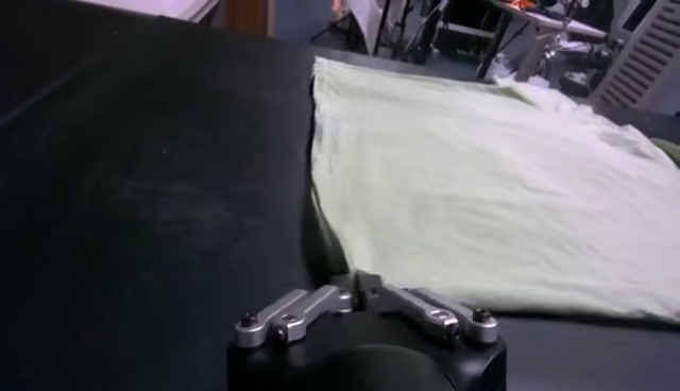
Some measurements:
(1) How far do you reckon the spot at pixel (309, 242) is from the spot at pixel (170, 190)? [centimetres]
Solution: 11.6 centimetres.
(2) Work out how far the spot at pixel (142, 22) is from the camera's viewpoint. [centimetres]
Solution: 52.9 centimetres.
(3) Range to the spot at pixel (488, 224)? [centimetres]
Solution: 31.1 centimetres.
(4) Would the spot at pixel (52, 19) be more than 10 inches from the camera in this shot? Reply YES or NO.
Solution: YES.
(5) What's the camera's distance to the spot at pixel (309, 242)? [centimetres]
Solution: 25.7 centimetres.
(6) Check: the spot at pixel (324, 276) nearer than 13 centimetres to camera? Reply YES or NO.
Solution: NO.
